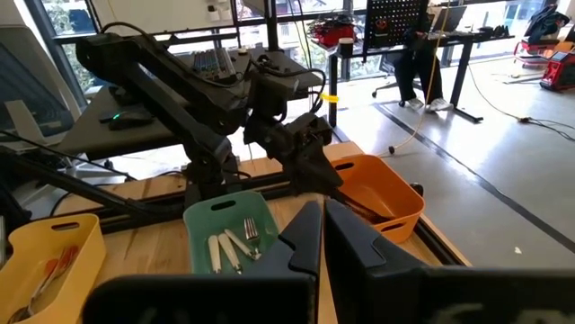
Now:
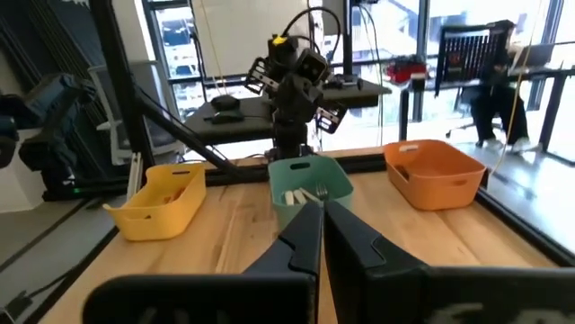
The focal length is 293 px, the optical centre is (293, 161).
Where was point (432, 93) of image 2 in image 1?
[360, 59]
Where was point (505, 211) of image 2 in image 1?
[442, 248]
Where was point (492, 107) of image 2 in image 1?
[413, 69]
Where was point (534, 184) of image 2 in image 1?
[446, 142]
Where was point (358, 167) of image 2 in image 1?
[289, 188]
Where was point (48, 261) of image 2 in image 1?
out of view
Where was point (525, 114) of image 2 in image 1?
[440, 75]
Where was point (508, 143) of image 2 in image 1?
[426, 103]
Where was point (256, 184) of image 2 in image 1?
[174, 224]
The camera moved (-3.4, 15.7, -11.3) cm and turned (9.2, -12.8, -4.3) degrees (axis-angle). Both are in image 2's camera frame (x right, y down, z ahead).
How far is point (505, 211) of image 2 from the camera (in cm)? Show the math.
Match in image 1: (442, 248)
Lens distortion: small
Corrected for the turn = (442, 248) rotated by (-9.2, 12.8, 4.3) degrees = (542, 339)
Parallax in y = 339 - 211 = 128 px
Pixels from centre = 339 - 161 = 178 px
Depth = (focal length * move down - pixels from centre * move ahead) / parallax = (293 * 15.7 - 178 * (-11.3)) / 128 = (4600.1 - (-2011.4)) / 128 = 6611.5 / 128 = 51.7 cm
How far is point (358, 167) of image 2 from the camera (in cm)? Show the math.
Match in image 1: (289, 188)
Lens distortion: small
Corrected for the turn = (289, 188) rotated by (-9.2, 12.8, 4.3) degrees = (352, 240)
Parallax in y = 240 - 167 = 73 px
Pixels from centre = 240 - 161 = 79 px
Depth = (focal length * move down - pixels from centre * move ahead) / parallax = (293 * 15.7 - 79 * (-11.3)) / 73 = (4600.1 - (-892.7)) / 73 = 5492.8 / 73 = 75.2 cm
